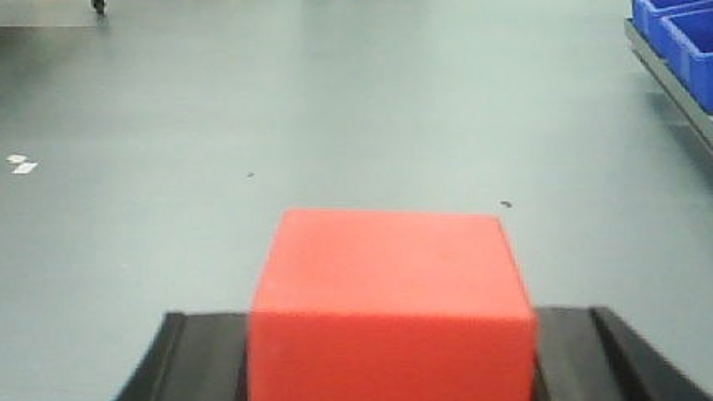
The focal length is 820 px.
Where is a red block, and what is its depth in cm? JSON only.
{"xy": [391, 349], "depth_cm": 9.5}
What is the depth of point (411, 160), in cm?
227.6
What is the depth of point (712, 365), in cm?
150.2
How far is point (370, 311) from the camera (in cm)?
9.4
